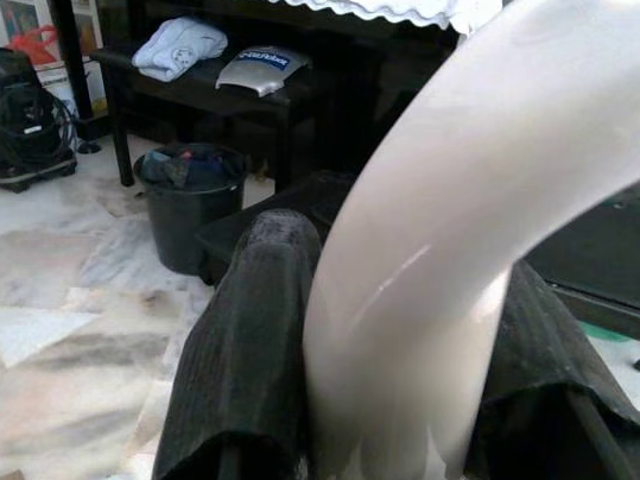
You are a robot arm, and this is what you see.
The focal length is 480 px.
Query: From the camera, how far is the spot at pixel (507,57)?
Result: That's 0.065 metres.
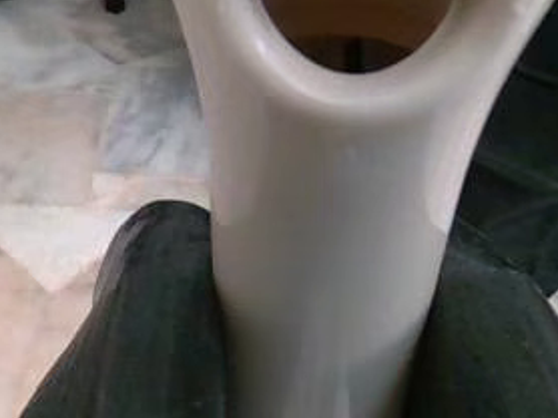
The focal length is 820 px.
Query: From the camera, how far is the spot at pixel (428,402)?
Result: That's 0.077 metres.
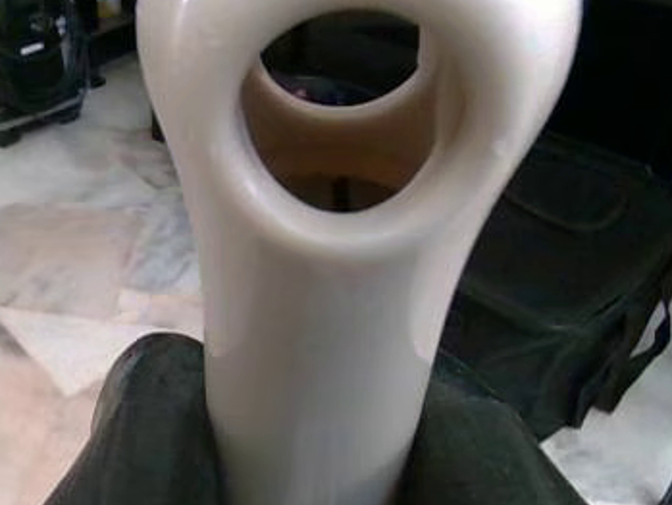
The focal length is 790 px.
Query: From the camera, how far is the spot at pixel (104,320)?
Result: That's 1.187 metres.
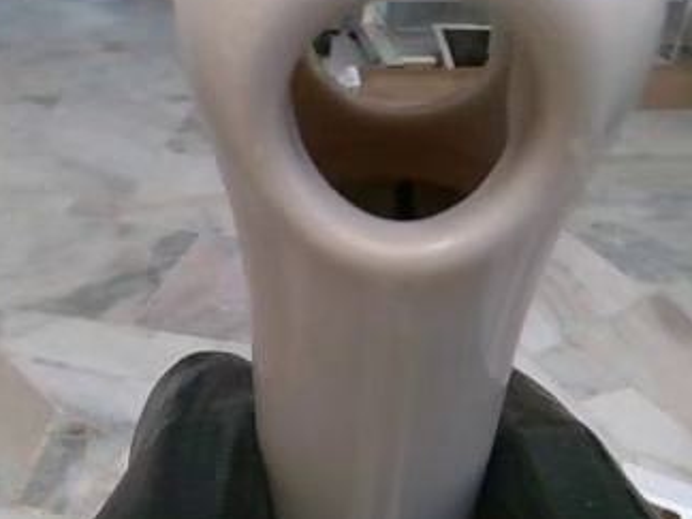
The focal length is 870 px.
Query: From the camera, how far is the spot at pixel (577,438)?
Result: That's 0.075 metres.
